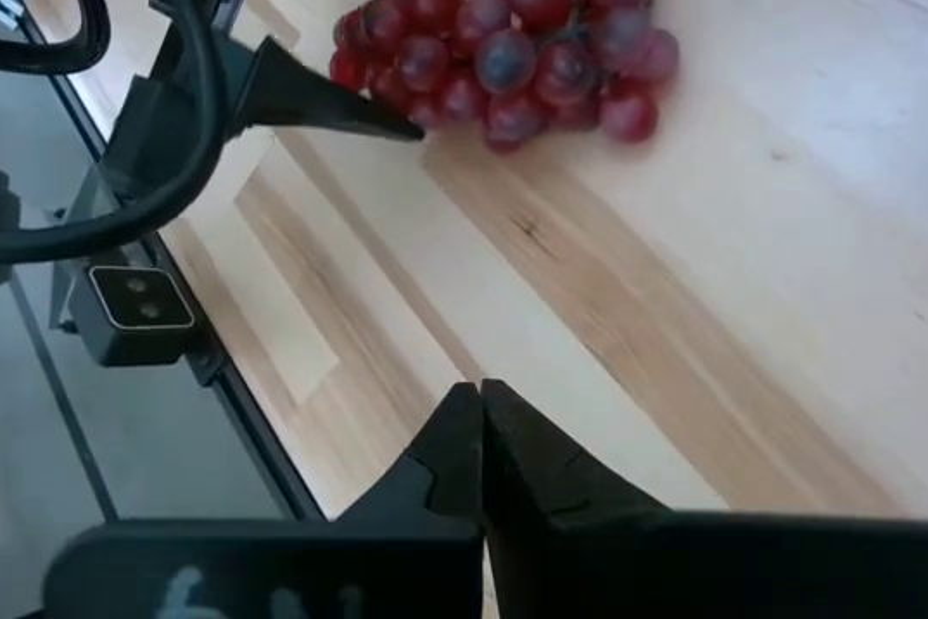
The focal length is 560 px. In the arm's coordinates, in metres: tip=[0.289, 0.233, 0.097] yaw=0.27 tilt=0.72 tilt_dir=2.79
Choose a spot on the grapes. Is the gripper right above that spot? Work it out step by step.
Grapes: pixel (500, 47)
Going straight down, the gripper lands at: (626, 380)
Offset right in the picture ≈ -0.030 m
Offset up in the picture ≈ 0.110 m
Picture right, in the arm's axes = (cos(yaw), sin(yaw)) = (cos(0.27), sin(0.27)) = (0.964, 0.267)
Picture up, in the arm's axes = (-sin(yaw), cos(yaw)) = (-0.267, 0.964)
Move = offset right · picture right + offset up · picture up = -0.030 · (0.964, 0.267) + 0.110 · (-0.267, 0.964) = (-0.058, 0.098) m
Goal = tip + move = (0.289, 0.233) + (-0.058, 0.098) = (0.231, 0.331) m
Distance to move = √((-0.058)² + 0.098²) = 0.114 m
Lined up (within 0.02 m)? 0.114 ≥ 0.02, so no
